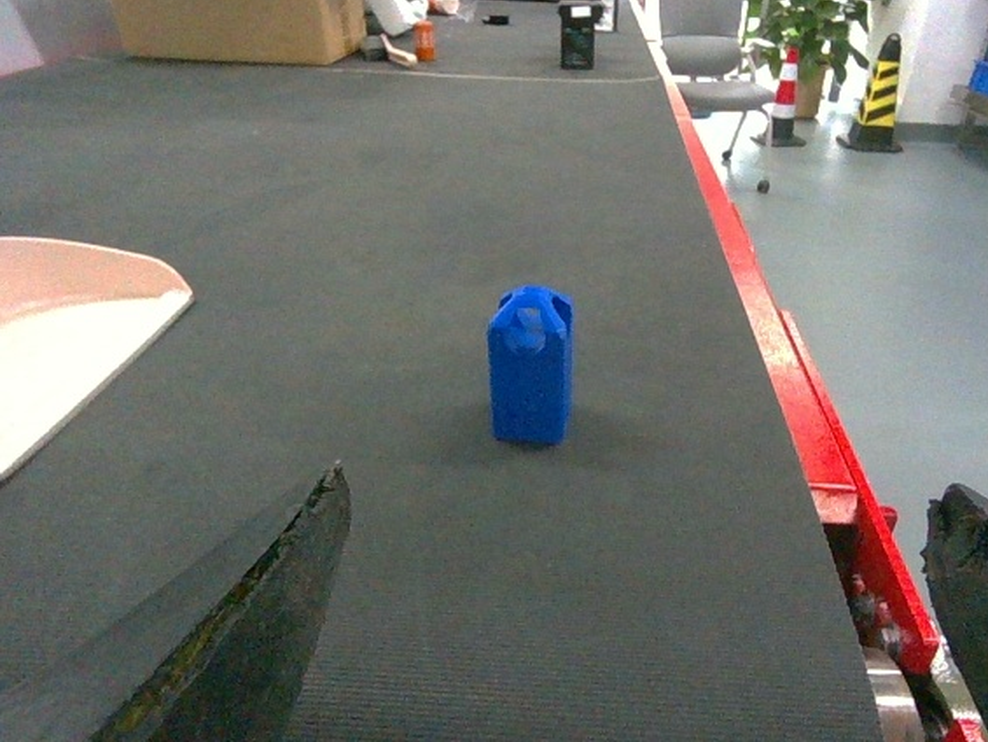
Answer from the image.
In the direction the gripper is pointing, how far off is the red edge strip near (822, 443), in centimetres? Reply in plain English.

That'd be 29.3 centimeters.

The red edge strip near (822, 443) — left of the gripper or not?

No.

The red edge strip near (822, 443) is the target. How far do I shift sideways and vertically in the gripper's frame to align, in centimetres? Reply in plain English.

Shift 15.2 centimeters to the right and 22.3 centimeters down.

